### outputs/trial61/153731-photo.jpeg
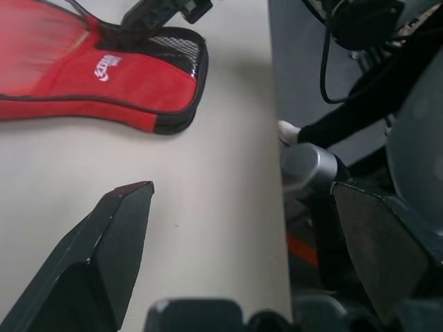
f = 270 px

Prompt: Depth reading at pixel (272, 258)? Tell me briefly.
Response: Pixel (272, 258) sits 226 millimeters from the camera.

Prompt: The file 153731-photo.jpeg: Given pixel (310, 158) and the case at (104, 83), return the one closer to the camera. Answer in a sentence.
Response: Between pixel (310, 158) and the case at (104, 83), the one more in the foreground is the case at (104, 83).

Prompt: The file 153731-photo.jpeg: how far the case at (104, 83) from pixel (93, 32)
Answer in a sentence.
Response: As the crow flies, the case at (104, 83) to pixel (93, 32) is 73 millimeters.

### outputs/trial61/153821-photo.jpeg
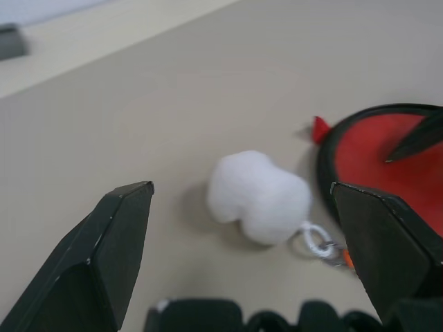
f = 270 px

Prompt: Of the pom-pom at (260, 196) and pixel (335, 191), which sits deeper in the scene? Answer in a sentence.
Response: Checking the pom-pom at (260, 196) against pixel (335, 191), the farther from the camera turns out to be the pom-pom at (260, 196).

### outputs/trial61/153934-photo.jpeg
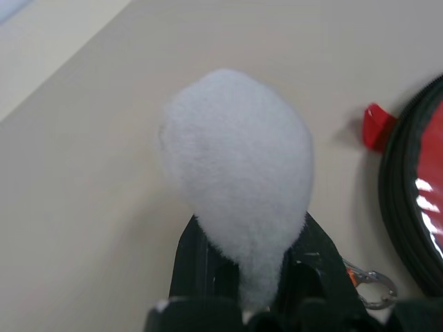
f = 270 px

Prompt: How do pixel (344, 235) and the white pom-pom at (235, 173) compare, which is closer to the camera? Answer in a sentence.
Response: From the camera's viewpoint, the closer of pixel (344, 235) and the white pom-pom at (235, 173) is the white pom-pom at (235, 173).

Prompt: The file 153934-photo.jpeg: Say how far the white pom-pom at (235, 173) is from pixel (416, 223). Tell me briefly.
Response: The white pom-pom at (235, 173) and pixel (416, 223) are 118 millimeters apart.

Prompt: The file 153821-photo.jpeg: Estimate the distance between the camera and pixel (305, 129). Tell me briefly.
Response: The picture puts pixel (305, 129) at a depth of 250 millimeters.

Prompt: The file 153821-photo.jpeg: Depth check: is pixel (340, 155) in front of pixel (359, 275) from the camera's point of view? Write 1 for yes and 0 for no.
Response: 0

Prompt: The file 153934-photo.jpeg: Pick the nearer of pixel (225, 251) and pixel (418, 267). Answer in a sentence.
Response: Looking at pixel (225, 251) and pixel (418, 267), what sits nearer the lens is pixel (225, 251).

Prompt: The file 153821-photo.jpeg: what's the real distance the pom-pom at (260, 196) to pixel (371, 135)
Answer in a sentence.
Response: The distance of the pom-pom at (260, 196) from pixel (371, 135) is about 133 millimeters.

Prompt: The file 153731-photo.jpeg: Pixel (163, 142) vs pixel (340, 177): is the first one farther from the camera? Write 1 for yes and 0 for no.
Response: 0

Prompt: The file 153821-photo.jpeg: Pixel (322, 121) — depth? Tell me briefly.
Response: The distance between the lens and pixel (322, 121) is 245 millimeters.

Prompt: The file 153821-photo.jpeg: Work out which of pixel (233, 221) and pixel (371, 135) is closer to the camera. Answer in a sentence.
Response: Comparing how far pixel (233, 221) and pixel (371, 135) are from the camera, the nearer is pixel (233, 221).

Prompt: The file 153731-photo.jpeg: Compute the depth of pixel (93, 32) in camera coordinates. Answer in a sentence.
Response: Relative to the camera, pixel (93, 32) sits at a depth of 264 millimeters.

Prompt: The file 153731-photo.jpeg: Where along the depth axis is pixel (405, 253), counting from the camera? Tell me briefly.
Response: Pixel (405, 253) is at a depth of 65 millimeters.

